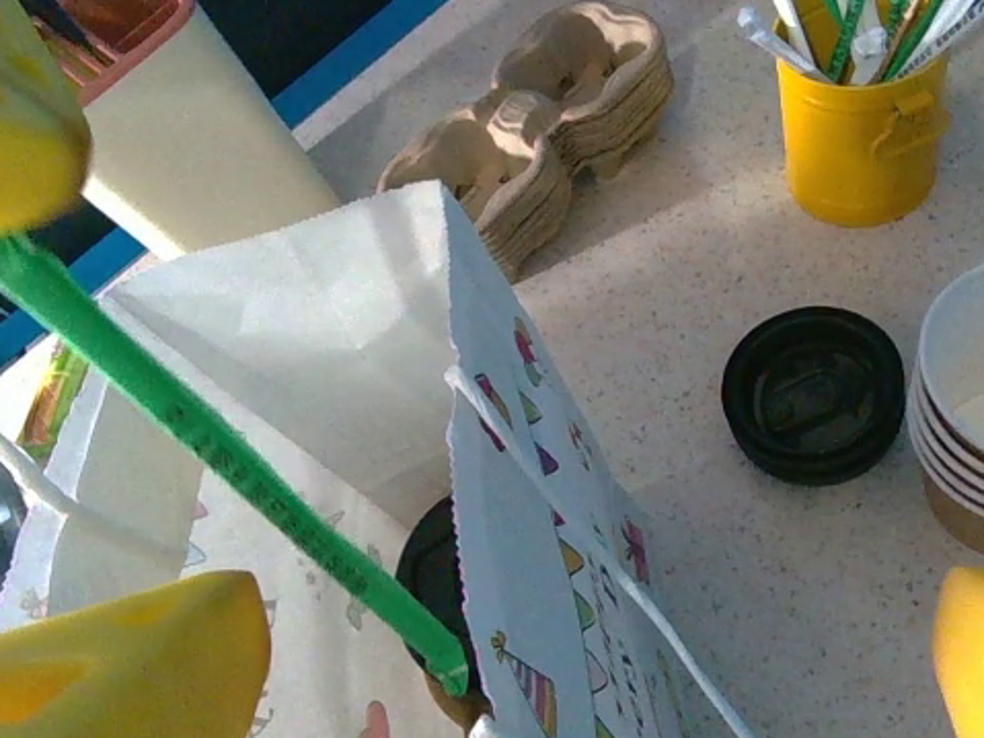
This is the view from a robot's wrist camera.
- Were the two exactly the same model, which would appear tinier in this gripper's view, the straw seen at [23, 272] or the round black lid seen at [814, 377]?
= the round black lid
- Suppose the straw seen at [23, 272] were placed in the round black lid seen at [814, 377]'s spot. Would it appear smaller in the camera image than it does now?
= yes
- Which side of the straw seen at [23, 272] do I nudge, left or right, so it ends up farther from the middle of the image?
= right
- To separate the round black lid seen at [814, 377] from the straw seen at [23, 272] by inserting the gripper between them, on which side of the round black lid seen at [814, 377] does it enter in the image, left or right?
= left
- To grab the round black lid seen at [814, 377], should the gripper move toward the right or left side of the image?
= right
